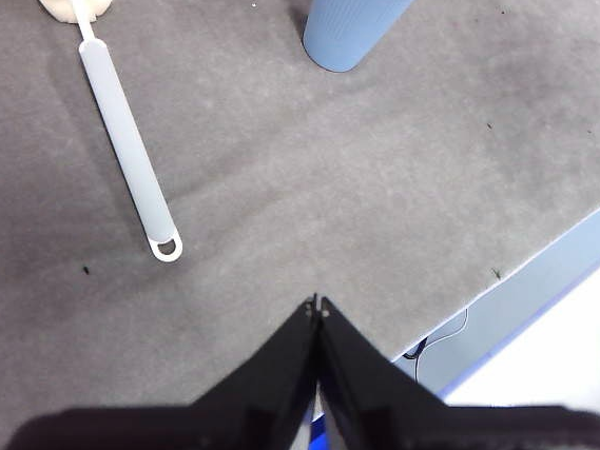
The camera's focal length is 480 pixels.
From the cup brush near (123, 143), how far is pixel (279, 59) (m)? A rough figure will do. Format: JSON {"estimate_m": 0.17}
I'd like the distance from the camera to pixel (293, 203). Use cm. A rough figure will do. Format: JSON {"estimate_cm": 37}
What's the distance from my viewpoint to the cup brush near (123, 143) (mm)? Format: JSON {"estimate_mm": 324}
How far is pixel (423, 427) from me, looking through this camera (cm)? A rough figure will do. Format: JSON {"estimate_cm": 5}
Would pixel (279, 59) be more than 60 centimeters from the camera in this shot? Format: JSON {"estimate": false}
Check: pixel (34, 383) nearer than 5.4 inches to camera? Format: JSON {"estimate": false}
